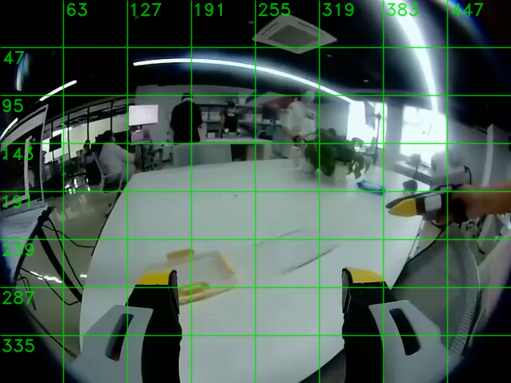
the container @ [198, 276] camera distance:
281 millimetres
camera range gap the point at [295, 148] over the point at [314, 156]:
230 millimetres
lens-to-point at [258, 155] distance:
3462 millimetres
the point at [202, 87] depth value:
3972 millimetres
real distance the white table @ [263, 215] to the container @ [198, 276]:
287 millimetres
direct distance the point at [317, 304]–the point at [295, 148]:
1004 millimetres
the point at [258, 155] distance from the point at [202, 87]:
2809 millimetres
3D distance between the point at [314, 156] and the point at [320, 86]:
4190 millimetres
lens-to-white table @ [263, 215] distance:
520 millimetres
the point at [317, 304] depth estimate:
231 millimetres
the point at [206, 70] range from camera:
3350 millimetres
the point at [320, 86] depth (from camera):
3762 millimetres
